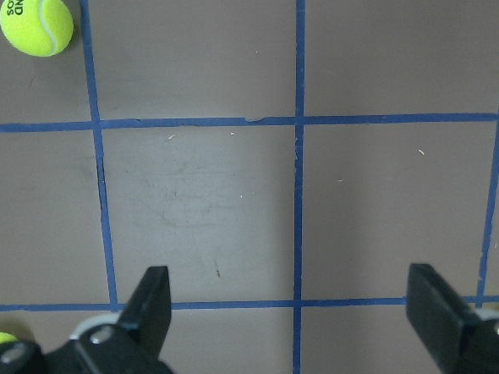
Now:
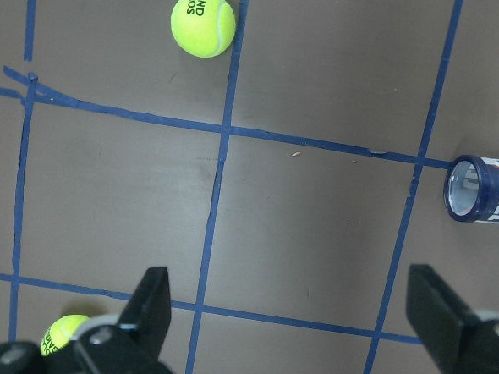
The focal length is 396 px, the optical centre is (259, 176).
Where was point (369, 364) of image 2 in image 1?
[297, 333]
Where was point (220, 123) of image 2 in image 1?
[89, 119]
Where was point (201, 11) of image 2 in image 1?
[20, 10]
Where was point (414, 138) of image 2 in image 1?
[287, 98]
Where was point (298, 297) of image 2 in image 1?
[209, 279]
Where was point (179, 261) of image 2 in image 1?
[84, 264]
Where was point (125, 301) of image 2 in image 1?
[41, 313]
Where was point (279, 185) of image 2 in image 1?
[163, 171]
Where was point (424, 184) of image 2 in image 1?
[309, 143]
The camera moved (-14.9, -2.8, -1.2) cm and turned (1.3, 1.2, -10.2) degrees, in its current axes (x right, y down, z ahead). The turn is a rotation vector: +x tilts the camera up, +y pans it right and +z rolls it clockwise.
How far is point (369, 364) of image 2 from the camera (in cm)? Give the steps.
Same point in image 1: (297, 333)
Lens distortion: small
With the camera's turn undone = (297, 333) rotated by (-1.3, -1.2, 10.2) degrees = (260, 347)
Parallax in x = 260 - 369 = -109 px
Pixels from centre = 260 - 259 = 1 px
Depth = (focal length * move right - pixels from centre * move ahead) / parallax = (396 * (-14.9) - 1 * (-1.2)) / (-109) = (-5900.4 - (-1.2)) / (-109) = -5899.2 / (-109) = 54.1 cm
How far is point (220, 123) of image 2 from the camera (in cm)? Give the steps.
Same point in image 1: (89, 119)
Lens distortion: small
With the camera's turn undone = (89, 119) rotated by (-1.3, -1.2, 10.2) degrees = (92, 98)
Parallax in x = 92 - 220 = -128 px
Pixels from centre = 92 - 259 = -167 px
Depth = (focal length * move right - pixels from centre * move ahead) / parallax = (396 * (-14.9) - (-167) * (-1.2)) / (-128) = (-5900.4 - 200.4) / (-128) = -6100.8 / (-128) = 47.7 cm
